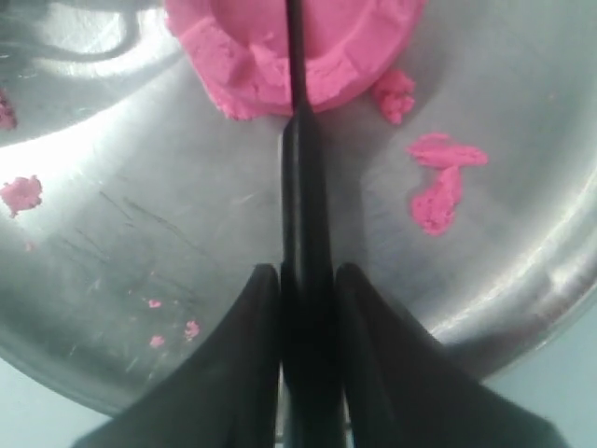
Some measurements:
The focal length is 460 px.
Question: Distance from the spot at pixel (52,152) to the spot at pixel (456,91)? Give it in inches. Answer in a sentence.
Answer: The spot at pixel (456,91) and the spot at pixel (52,152) sit about 4.6 inches from each other.

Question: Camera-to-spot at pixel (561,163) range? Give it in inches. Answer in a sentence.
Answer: Seen from the camera, the spot at pixel (561,163) lies at a depth of 5.1 inches.

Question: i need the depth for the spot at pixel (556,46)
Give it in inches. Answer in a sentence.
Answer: In camera coordinates, the spot at pixel (556,46) has a depth of 5.0 inches.

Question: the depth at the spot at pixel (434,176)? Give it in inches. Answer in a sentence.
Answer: The range from the camera to the spot at pixel (434,176) is 5.2 inches.

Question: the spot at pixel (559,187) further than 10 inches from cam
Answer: no

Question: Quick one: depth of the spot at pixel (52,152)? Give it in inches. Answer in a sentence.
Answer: In camera coordinates, the spot at pixel (52,152) has a depth of 5.4 inches.

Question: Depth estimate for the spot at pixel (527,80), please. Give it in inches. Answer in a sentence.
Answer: Looking through the camera, the spot at pixel (527,80) is about 5.0 inches away.

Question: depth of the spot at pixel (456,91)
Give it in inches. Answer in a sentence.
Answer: The distance between the camera and the spot at pixel (456,91) comes out to 5.1 inches.

